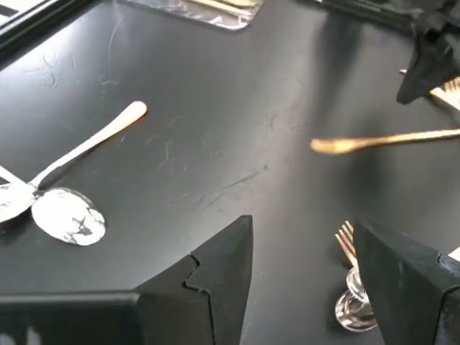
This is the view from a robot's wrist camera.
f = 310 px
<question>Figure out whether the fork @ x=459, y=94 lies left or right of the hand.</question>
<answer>right</answer>
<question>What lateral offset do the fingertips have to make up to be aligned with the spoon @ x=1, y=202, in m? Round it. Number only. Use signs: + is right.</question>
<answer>-0.25</answer>
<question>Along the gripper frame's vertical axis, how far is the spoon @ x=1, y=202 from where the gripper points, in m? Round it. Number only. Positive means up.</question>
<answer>-0.06</answer>
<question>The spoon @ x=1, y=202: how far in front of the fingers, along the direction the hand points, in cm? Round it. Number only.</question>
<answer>15</answer>
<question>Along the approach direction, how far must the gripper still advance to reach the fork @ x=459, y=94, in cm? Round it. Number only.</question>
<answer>35</answer>
